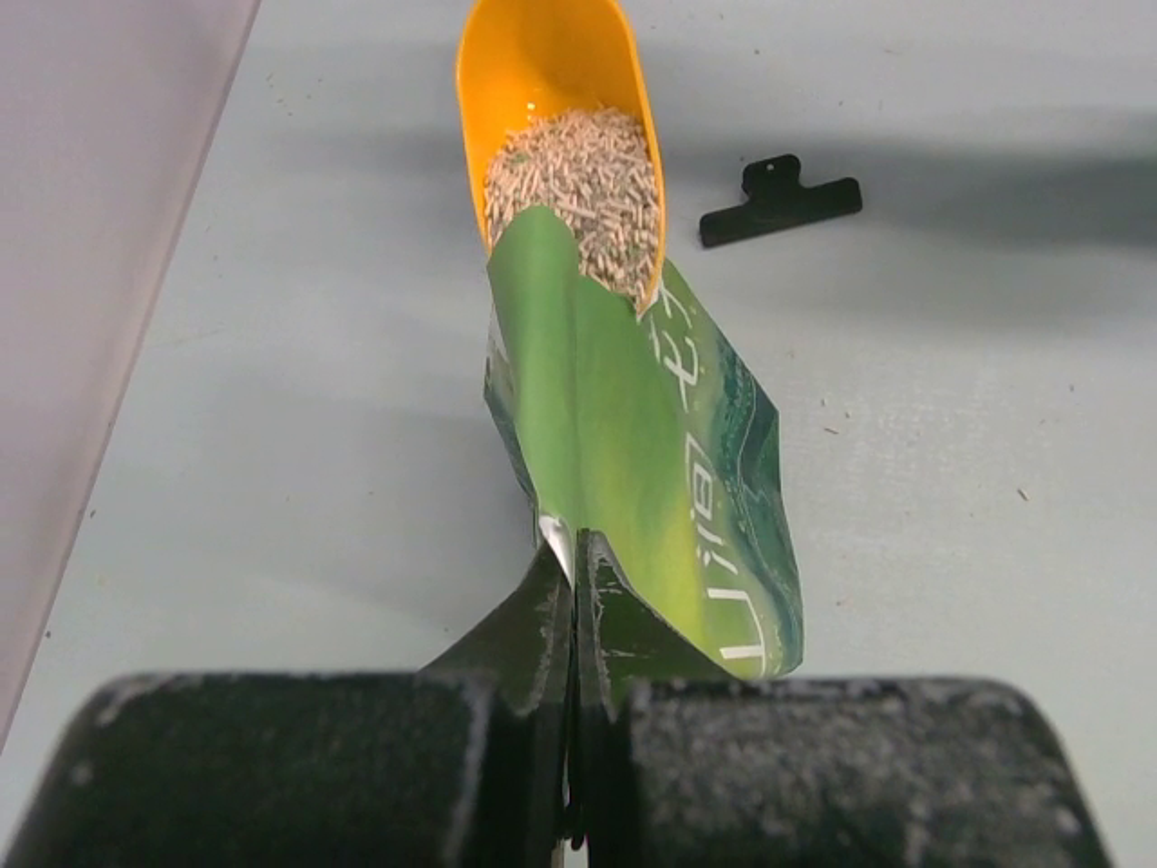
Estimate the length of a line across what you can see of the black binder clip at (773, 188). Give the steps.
Physical size ≈ 4.4 cm
Endpoints: (767, 159), (783, 227)
Apparent size = √((783 - 767)² + (227 - 159)²) = 70 px
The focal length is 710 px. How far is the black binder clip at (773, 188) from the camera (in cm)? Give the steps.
Depth = focal length × physical size / apparent size = 710 × 4.4 / 70 = 44.6 cm
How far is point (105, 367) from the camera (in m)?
0.545
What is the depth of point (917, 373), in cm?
41.3
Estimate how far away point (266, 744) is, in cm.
3.7
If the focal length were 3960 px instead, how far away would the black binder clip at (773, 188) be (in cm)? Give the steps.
Depth = focal length × physical size / apparent size = 3960 × 4.4 / 70 = 248.9 cm
